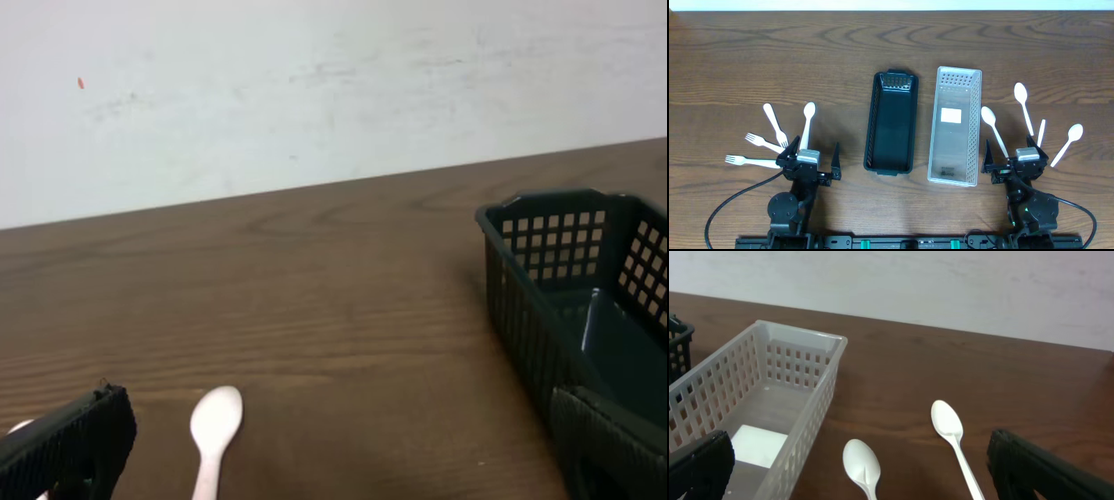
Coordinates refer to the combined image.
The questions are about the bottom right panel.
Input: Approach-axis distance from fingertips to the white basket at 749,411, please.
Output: 0.198 meters.
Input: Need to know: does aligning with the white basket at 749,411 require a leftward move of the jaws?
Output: Yes.
